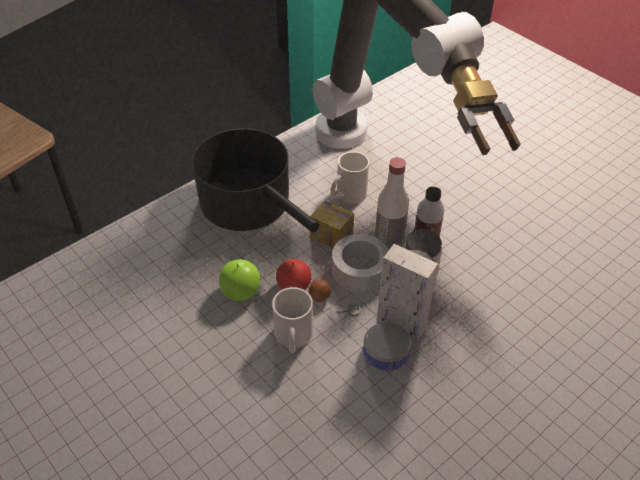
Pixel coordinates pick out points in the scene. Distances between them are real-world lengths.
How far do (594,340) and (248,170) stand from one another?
809 mm

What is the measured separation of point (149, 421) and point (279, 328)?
269mm

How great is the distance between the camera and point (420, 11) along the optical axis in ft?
4.407

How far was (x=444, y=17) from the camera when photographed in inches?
53.41

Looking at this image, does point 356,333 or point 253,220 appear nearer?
point 356,333

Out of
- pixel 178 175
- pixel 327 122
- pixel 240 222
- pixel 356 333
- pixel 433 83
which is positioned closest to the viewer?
pixel 356 333

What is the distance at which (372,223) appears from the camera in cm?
152.5

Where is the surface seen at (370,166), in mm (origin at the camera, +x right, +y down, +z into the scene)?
(115, -168, 1649)

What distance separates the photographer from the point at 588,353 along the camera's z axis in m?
1.305

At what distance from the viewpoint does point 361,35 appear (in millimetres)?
1461

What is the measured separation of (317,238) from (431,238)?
0.248m

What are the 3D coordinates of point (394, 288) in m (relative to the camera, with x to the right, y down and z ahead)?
(0.129, 0.084, 1.251)

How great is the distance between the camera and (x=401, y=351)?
1.264 meters

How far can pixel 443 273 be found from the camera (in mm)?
1432

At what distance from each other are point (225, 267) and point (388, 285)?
0.314 metres

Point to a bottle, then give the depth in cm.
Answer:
(393, 206), 135.2 cm

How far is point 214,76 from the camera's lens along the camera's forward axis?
348.4 cm

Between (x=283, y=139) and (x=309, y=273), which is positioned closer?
(x=309, y=273)
